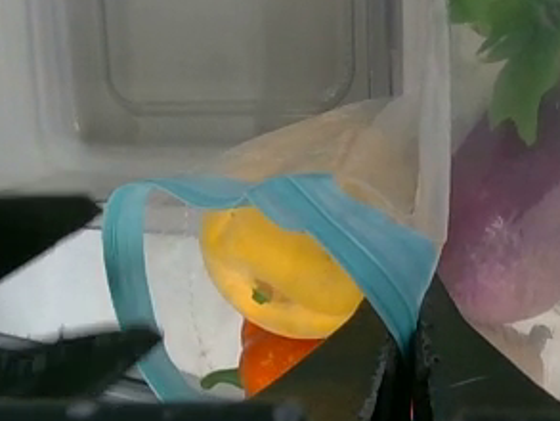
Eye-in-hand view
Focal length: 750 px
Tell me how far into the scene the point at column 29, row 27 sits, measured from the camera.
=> Around 576 mm
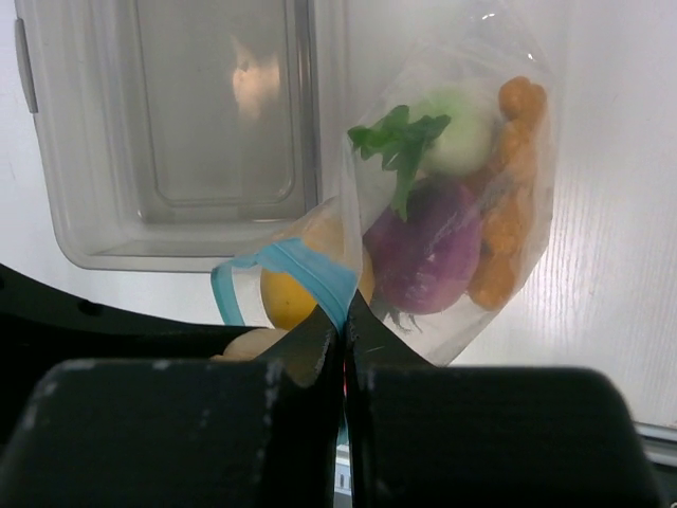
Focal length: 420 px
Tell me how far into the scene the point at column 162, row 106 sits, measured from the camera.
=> Around 501 mm
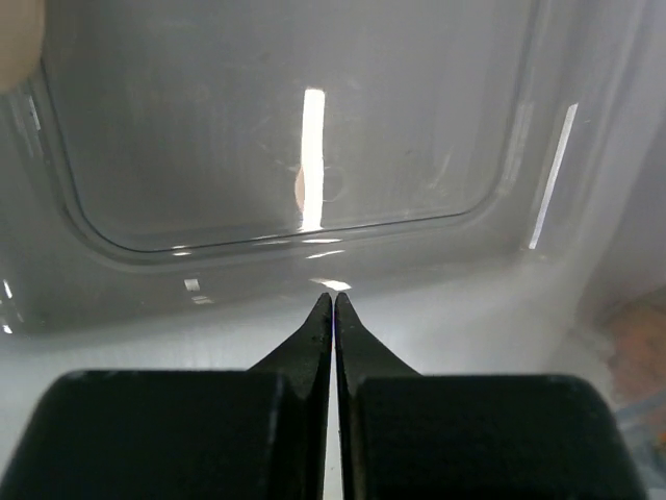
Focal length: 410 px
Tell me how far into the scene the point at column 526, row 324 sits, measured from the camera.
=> Around 264 mm
